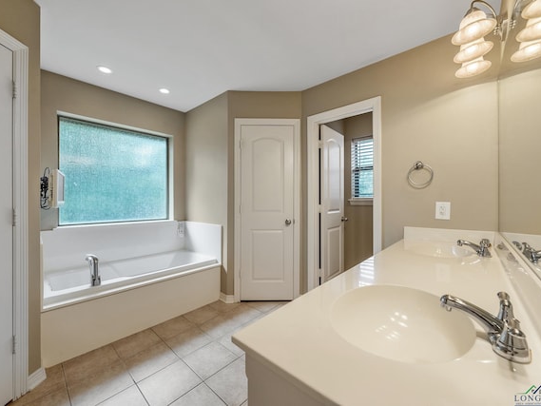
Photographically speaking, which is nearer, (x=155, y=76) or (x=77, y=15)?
(x=77, y=15)

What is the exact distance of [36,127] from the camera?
1368 millimetres

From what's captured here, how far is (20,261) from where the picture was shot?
127 centimetres

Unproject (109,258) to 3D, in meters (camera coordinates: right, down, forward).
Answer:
(-1.85, 0.63, 2.53)

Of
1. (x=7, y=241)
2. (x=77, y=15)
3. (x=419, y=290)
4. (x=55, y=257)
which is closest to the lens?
(x=419, y=290)

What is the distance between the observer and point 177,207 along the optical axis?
3.18 meters

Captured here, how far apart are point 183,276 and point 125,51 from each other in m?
2.09

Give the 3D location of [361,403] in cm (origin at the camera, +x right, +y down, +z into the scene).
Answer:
(15, 33, 37)

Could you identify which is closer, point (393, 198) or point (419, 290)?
point (419, 290)

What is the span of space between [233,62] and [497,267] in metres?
2.27

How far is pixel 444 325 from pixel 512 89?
4.00 feet

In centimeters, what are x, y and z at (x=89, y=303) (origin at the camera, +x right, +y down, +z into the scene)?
(-140, 78, 170)

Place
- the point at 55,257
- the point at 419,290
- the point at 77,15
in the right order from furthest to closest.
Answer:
the point at 55,257
the point at 77,15
the point at 419,290

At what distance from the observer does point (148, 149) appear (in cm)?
300

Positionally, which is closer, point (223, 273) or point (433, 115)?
point (433, 115)

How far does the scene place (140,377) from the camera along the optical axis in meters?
1.45

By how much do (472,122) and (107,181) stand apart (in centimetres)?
348

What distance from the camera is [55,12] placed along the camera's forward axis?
1.44m

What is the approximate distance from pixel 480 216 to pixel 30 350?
298 cm

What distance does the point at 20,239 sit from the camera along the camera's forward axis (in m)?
1.27

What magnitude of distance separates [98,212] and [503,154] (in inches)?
141

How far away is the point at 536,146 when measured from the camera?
2.75ft

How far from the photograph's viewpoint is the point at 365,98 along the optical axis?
2056 millimetres
